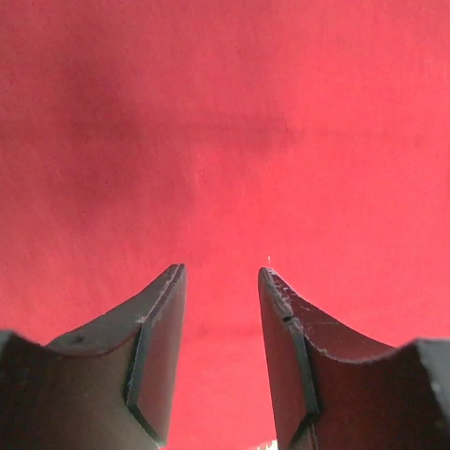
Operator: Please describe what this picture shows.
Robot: The picture shows the two dark fingers of a gripper positioned over a red, cloth-like surface with faint creases and a soft shadow.
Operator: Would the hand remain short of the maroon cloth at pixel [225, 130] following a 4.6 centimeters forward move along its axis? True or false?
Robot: True
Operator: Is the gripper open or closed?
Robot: The gripper is open, with a clear gap between its fingers.
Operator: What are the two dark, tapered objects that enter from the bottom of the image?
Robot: They are the fingers of a gripper.
